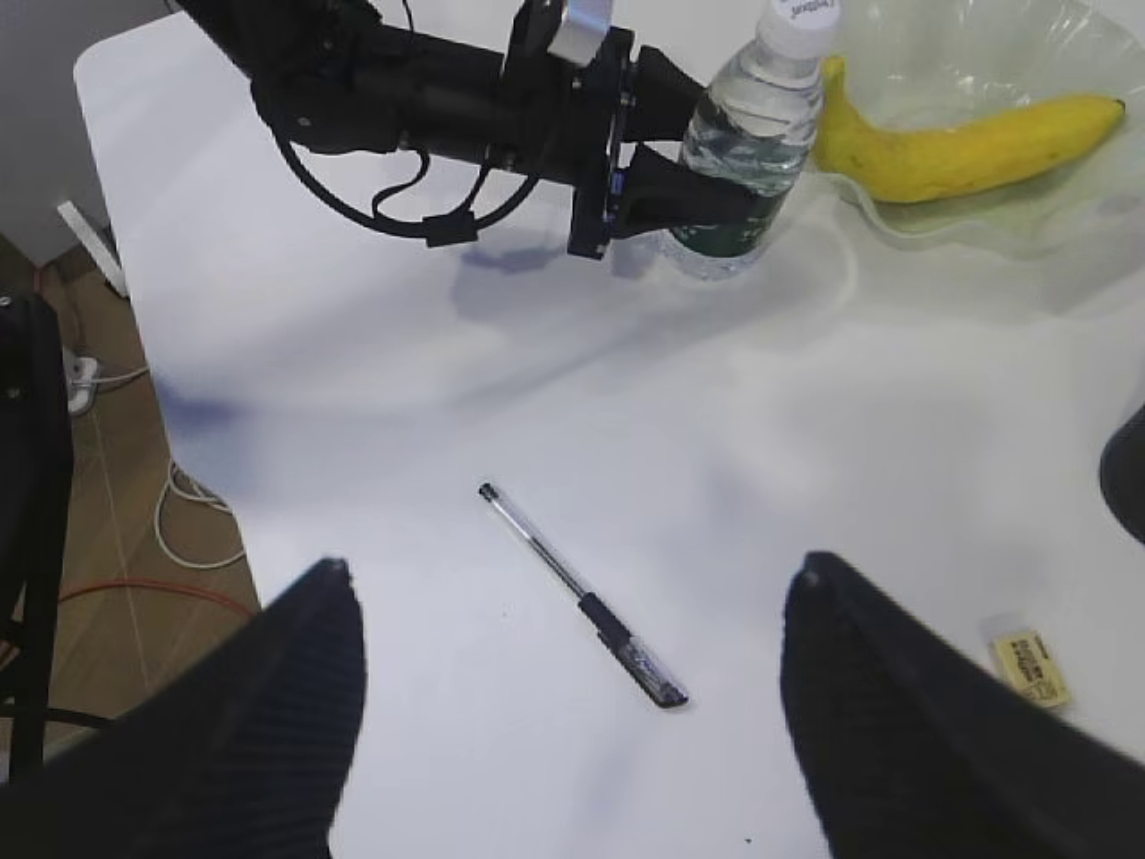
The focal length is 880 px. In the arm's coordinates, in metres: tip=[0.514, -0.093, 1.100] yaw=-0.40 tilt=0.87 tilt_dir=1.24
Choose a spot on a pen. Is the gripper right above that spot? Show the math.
Pen: at (630, 652)
Going straight down, the gripper lands at: (618, 742)
Offset right in the image ≈ 0.007 m
Offset up in the image ≈ 0.040 m
Image right, in the arm's axes = (cos(yaw), sin(yaw)) = (cos(-0.40), sin(-0.40)) = (0.921, -0.389)
Image up, in the arm's axes = (-sin(yaw), cos(yaw)) = (0.389, 0.921)
Move = offset right × image right + offset up × image up = 0.007 × (0.921, -0.389) + 0.040 × (0.389, 0.921) = (0.022, 0.034) m
Goal = tip + move = (0.514, -0.093) + (0.022, 0.034) = (0.536, -0.059) m
Distance to move = √(0.022² + 0.034²) = 0.040 m
Lined up (within 0.02 m)? 0.040 ≥ 0.02, so no
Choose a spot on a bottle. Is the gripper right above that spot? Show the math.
Bottle: at (754, 126)
Going straight down, the gripper lands at: (618, 742)
Offset right in the image ≈ 0.075 m
Offset up in the image ≈ 0.256 m
Image right, in the arm's axes = (cos(yaw), sin(yaw)) = (cos(-0.40), sin(-0.40)) = (0.921, -0.389)
Image up, in the arm's axes = (-sin(yaw), cos(yaw)) = (0.389, 0.921)
Move = offset right × image right + offset up × image up = 0.075 × (0.921, -0.389) + 0.256 × (0.389, 0.921) = (0.169, 0.207) m
Goal = tip + move = (0.514, -0.093) + (0.169, 0.207) = (0.683, 0.114) m
Distance to move = √(0.169² + 0.207²) = 0.267 m
Lined up (within 0.02 m)? 0.267 ≥ 0.02, so no
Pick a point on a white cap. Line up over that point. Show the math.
White cap: at (797, 27)
Going straight down, the gripper lands at: (618, 742)
Offset right in the image ≈ 0.088 m
Offset up in the image ≈ 0.264 m
Image right, in the arm's axes = (cos(yaw), sin(yaw)) = (cos(-0.40), sin(-0.40)) = (0.921, -0.389)
Image up, in the arm's axes = (-sin(yaw), cos(yaw)) = (0.389, 0.921)
Move = offset right × image right + offset up × image up = 0.088 × (0.921, -0.389) + 0.264 × (0.389, 0.921) = (0.184, 0.209) m
Goal = tip + move = (0.514, -0.093) + (0.184, 0.209) = (0.698, 0.116) m
Distance to move = √(0.184² + 0.209²) = 0.278 m
Lined up before the move (within 0.02 m)? 0.278 ≥ 0.02, so no
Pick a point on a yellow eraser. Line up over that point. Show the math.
Yellow eraser: at (1024, 657)
Going straight down, the gripper lands at: (618, 742)
Offset right in the image ≈ 0.185 m
Offset up in the image ≈ 0.030 m
Image right, in the arm's axes = (cos(yaw), sin(yaw)) = (cos(-0.40), sin(-0.40)) = (0.921, -0.389)
Image up, in the arm's axes = (-sin(yaw), cos(yaw)) = (0.389, 0.921)
Move = offset right × image right + offset up × image up = 0.185 × (0.921, -0.389) + 0.030 × (0.389, 0.921) = (0.182, -0.044) m
Goal = tip + move = (0.514, -0.093) + (0.182, -0.044) = (0.696, -0.137) m
Distance to move = √(0.182² + (-0.044)²) = 0.187 m
Lined up before the move (within 0.02 m)? 0.187 ≥ 0.02, so no
